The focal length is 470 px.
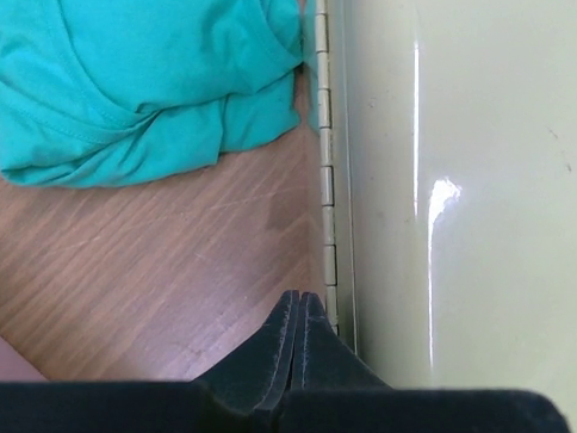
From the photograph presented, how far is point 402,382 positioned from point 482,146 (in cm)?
6.7

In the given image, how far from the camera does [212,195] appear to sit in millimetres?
321

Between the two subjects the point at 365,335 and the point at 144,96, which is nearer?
the point at 365,335

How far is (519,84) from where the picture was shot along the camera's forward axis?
122 mm

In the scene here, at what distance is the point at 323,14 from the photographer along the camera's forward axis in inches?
6.01

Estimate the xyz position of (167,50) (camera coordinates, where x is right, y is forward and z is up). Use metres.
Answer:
(-0.070, 0.283, 0.097)

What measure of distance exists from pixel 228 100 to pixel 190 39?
44 mm

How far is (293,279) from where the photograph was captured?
1.035ft

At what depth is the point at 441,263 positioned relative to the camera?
0.120 meters

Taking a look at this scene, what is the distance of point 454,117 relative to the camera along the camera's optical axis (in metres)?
0.121

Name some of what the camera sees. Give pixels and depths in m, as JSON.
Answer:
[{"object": "hinge", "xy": [328, 166], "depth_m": 0.147}, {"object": "green cloth", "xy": [116, 59], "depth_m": 0.281}]

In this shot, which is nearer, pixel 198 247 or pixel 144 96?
pixel 144 96

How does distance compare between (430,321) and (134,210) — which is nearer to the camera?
(430,321)

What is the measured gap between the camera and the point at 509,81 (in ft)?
0.400

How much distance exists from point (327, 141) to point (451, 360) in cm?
7.4

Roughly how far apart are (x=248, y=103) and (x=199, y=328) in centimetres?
15.2

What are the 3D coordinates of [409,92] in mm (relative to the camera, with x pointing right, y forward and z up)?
(32, 122, 32)

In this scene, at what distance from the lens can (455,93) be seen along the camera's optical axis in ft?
0.398
